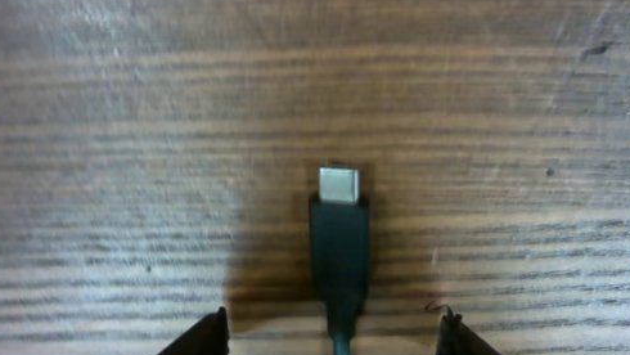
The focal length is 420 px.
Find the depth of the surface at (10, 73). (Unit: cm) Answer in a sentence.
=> The range from the camera to the surface at (10, 73) is 8.4 cm.
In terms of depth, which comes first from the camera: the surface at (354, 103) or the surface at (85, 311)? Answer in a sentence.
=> Between the surface at (85, 311) and the surface at (354, 103), the nearer to the camera turns out to be the surface at (354, 103).
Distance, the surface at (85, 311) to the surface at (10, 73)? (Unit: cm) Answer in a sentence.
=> The 3D distance between the surface at (85, 311) and the surface at (10, 73) comes to 5.6 cm.
